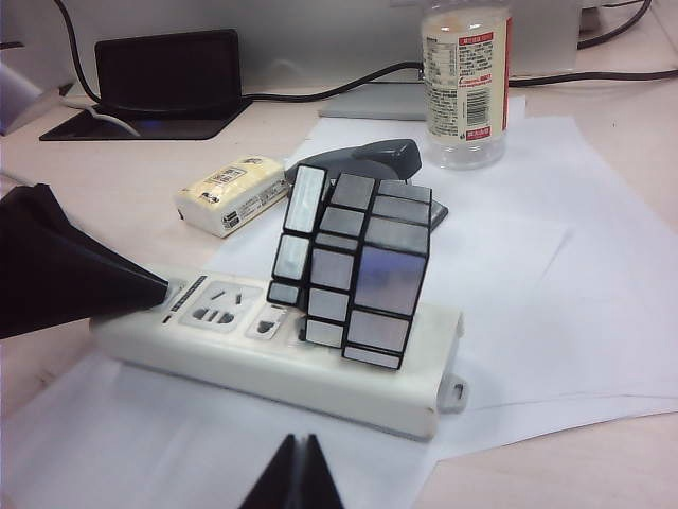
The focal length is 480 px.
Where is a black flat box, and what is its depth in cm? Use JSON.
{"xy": [171, 69], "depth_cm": 62.3}
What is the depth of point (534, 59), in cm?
52.6
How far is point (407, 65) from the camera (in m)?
0.56
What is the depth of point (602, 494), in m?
0.19
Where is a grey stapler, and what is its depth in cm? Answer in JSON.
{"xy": [366, 159], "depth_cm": 33.4}
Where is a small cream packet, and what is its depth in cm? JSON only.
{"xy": [231, 191], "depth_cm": 37.2}
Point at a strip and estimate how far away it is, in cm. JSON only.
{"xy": [266, 355], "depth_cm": 22.4}
